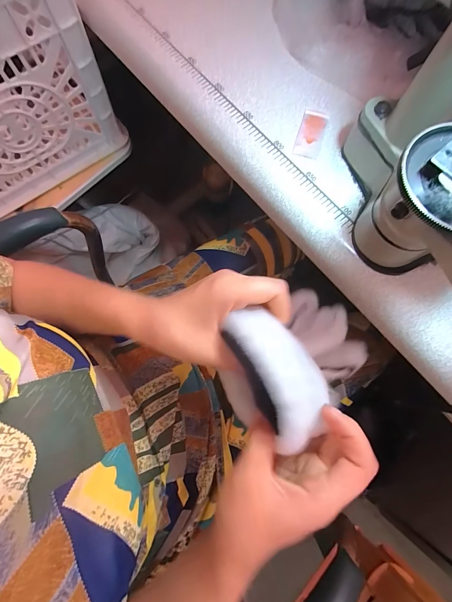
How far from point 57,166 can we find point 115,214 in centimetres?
18.4

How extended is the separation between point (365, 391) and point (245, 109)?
727 mm

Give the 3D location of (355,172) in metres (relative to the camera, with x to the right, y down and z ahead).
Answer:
(0.133, -0.132, 0.292)

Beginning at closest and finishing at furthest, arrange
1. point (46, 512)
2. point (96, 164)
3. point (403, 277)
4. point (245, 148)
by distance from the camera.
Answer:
point (46, 512), point (403, 277), point (245, 148), point (96, 164)

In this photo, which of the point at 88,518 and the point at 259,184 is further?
the point at 259,184

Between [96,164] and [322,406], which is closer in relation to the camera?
[322,406]

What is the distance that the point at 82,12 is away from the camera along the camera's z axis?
0.376 metres

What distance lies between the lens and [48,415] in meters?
0.207

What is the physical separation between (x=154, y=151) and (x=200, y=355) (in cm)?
80.7

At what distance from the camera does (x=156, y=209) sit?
1.027m

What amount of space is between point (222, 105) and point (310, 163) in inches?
4.72

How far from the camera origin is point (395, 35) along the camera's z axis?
32.0 centimetres

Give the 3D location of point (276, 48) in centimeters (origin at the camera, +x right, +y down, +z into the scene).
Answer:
(6.0, -30.3, 34.2)

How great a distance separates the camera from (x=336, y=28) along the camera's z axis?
0.315 meters

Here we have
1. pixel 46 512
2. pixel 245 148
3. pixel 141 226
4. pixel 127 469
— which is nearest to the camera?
pixel 46 512

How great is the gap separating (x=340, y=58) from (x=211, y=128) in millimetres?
159

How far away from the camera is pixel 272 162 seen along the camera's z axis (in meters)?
0.302

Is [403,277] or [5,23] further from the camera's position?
[5,23]

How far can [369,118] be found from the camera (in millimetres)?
251

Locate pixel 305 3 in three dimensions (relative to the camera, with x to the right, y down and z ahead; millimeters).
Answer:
(92, -344, 329)

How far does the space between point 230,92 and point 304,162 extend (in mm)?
122

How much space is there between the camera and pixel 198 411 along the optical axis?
35.2 cm

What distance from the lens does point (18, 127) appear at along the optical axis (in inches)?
16.55
